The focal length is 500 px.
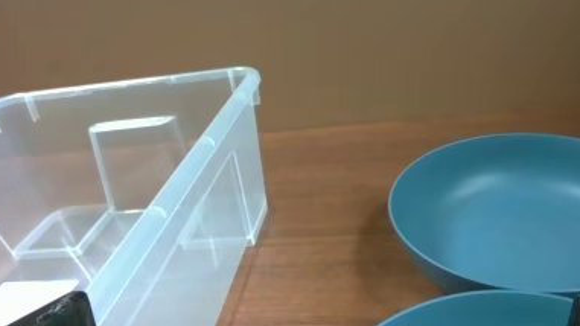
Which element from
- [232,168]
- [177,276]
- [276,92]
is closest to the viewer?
[177,276]

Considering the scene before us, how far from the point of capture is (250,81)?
1.363 ft

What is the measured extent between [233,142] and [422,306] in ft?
0.592

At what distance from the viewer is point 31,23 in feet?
2.118

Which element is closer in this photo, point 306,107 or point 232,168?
point 232,168

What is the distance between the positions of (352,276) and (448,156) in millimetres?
138

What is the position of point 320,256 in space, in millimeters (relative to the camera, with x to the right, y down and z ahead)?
(26, 76, 409)

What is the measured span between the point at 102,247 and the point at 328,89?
0.309 meters

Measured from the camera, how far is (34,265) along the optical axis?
1.564ft

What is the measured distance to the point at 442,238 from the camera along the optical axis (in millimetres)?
390

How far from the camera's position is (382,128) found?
23.61 inches

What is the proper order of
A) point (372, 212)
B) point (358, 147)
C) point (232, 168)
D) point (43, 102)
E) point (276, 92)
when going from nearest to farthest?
point (232, 168), point (372, 212), point (43, 102), point (358, 147), point (276, 92)

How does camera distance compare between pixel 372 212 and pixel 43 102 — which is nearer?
pixel 372 212

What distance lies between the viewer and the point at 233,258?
0.406 m

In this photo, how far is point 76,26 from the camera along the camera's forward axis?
2.089 feet

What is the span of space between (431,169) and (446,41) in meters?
0.215

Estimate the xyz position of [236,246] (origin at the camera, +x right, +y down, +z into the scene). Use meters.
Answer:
(-0.042, 0.067, 0.414)

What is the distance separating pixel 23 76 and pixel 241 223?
442 millimetres

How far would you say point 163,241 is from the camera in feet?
0.871

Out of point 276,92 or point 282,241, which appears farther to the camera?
point 276,92

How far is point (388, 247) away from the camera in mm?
399

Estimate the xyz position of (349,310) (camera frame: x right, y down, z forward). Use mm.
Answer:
(43, 103, 350)

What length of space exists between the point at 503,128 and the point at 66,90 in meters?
0.459
